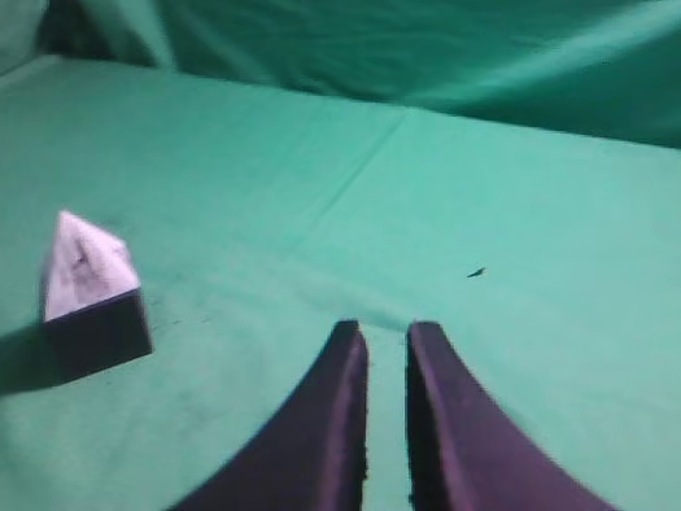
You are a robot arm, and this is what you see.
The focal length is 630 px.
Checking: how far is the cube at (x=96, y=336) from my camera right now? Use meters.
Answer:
~0.439 m
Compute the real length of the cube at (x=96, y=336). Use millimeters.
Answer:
~113 mm
